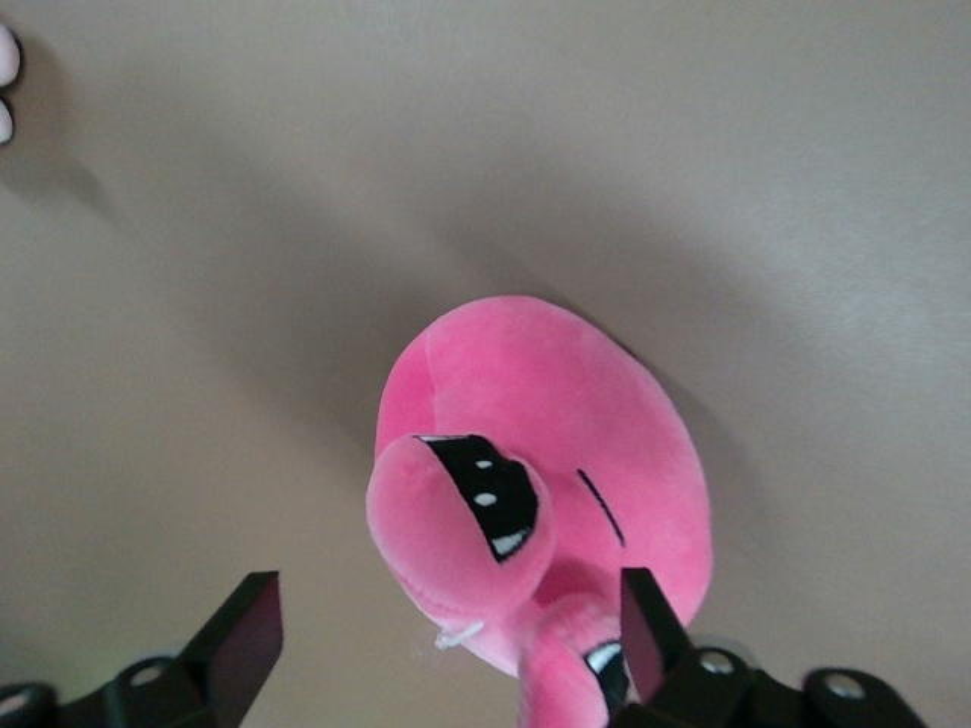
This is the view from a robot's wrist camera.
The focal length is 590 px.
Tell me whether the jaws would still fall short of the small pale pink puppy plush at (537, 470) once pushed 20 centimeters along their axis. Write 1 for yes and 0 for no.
0
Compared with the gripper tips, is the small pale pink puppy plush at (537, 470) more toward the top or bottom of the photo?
top
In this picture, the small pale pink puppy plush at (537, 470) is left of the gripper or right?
right
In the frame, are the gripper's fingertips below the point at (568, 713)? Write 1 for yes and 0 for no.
0
